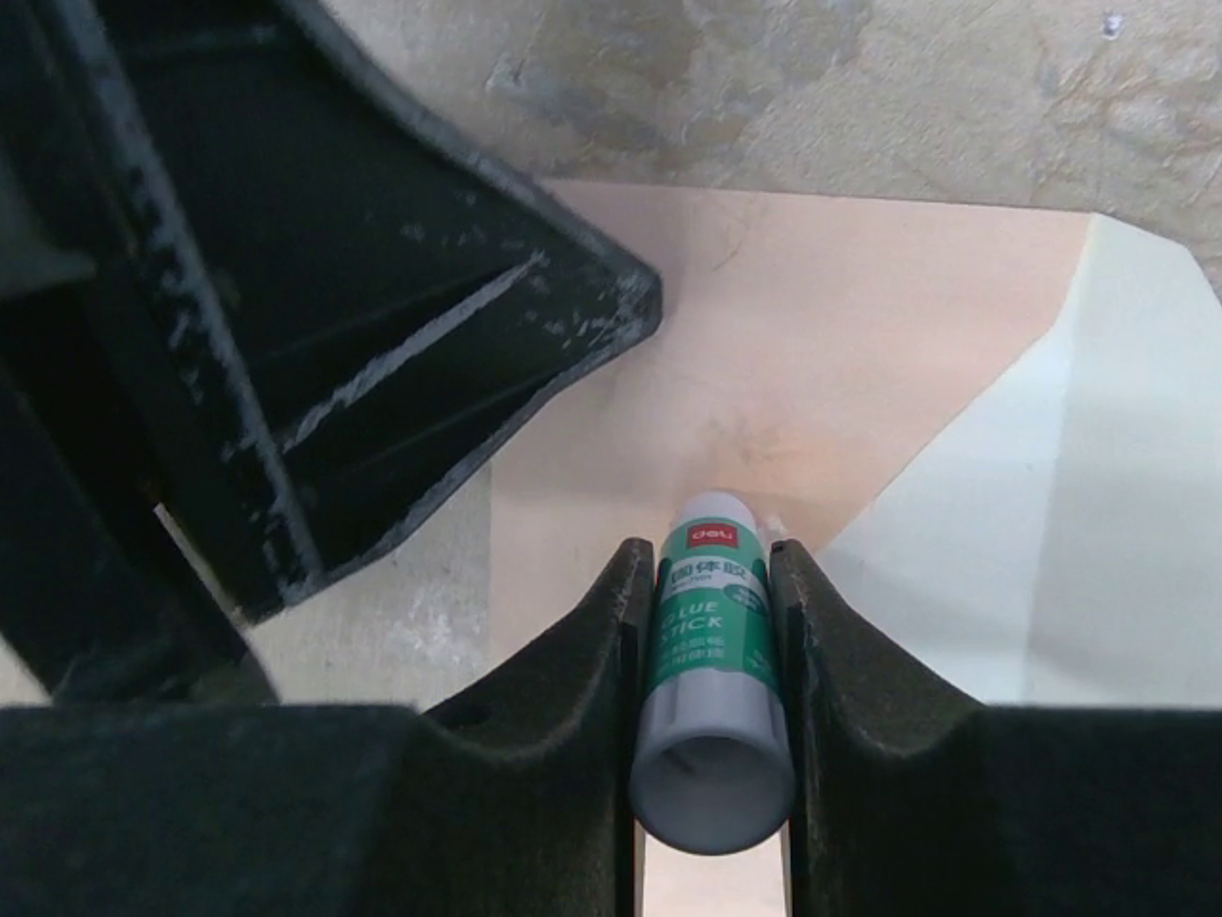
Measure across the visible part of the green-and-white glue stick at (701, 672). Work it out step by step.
Physical size ≈ 1.6 cm
Opposite edges: (647, 665), (778, 683)
Size in pixels = √((778 - 647)² + (683 - 665)²) = 132 px
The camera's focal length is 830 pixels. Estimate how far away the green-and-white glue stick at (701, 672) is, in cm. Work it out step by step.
Distance = focal length · physical size / size in pixels = 830 · 1.6 / 132 = 10.1 cm
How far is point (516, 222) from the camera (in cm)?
12.0
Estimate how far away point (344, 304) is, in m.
0.10
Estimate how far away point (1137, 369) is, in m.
0.16
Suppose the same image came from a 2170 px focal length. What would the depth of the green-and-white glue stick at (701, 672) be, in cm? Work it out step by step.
Distance = focal length · physical size / size in pixels = 2170 · 1.6 / 132 = 26.3 cm
